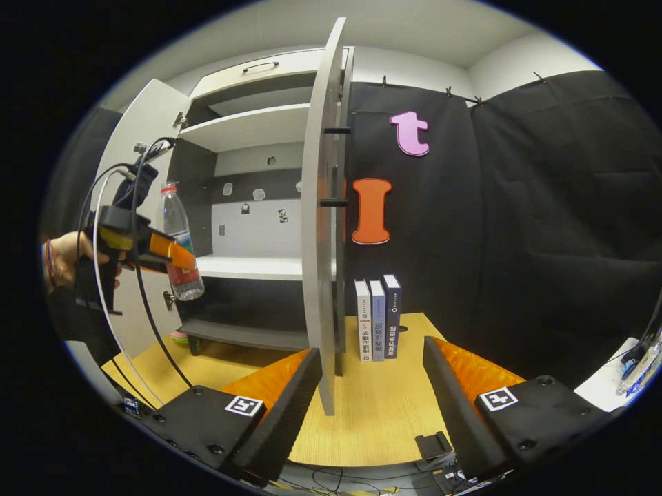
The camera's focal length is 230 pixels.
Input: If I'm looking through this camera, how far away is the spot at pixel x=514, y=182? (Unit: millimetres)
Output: ~673mm
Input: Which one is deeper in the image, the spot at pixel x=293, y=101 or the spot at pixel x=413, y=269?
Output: the spot at pixel x=413, y=269
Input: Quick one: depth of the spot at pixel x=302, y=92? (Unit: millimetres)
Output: ~532mm
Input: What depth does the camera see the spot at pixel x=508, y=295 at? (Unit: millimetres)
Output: ~707mm
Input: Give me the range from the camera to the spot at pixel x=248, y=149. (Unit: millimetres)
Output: ~732mm
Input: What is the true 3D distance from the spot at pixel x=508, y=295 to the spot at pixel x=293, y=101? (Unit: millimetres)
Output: ~1232mm
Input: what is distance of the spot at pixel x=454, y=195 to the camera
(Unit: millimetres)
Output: ~863mm
